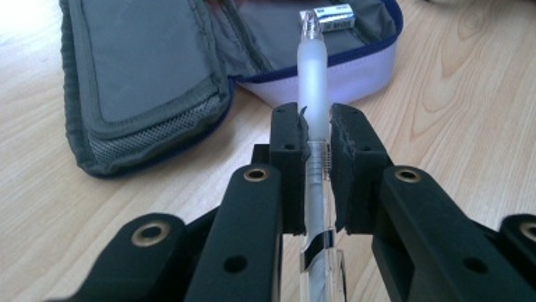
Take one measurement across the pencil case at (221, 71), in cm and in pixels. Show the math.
Real size ≈ 22.8 cm
Opposite edges: (64, 71), (391, 71)
Size in pixels = 391 − 64 = 327 px
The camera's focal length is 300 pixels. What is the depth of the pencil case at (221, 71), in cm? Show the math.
Depth = focal length × real size / size in pixels = 300 × 22.8 / 327 = 20.9 cm
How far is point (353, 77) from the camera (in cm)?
20.3
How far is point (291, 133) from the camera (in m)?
0.09
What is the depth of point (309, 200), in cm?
9.1
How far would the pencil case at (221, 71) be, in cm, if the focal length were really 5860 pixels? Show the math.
Depth = focal length × real size / size in pixels = 5860 × 22.8 / 327 = 408.6 cm
